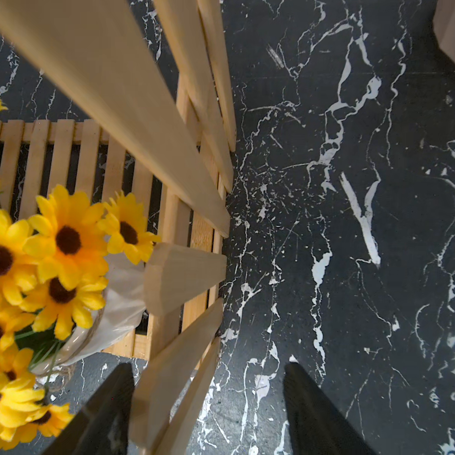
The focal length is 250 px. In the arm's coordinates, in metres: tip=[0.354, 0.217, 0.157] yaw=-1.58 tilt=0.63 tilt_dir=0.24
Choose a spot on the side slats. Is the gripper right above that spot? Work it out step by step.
Side slats: pixel (171, 394)
Where the gripper would land: (238, 313)
Gap right in the image ~ -0.016 m
Gap up in the image ~ -0.009 m
Image right, in the arm's axes = (cos(yaw), sin(yaw)) = (cos(-1.58), sin(-1.58)) = (-0.009, -1.000)
Image up, in the arm's axes = (-sin(yaw), cos(yaw)) = (1.000, -0.009)
Move = gap right * image right + gap up * image up = -0.016 * (-0.009, -1.000) + (-0.009) * (1.000, -0.009) = (-0.009, 0.016) m
Goal = tip + move = (0.354, 0.217) + (-0.009, 0.016) = (0.345, 0.233) m
Length of the move = sqrt((-0.009)**2 + 0.016**2) = 0.018 m
Lined up (within 0.02 m)? 0.018 < 0.02, so yes
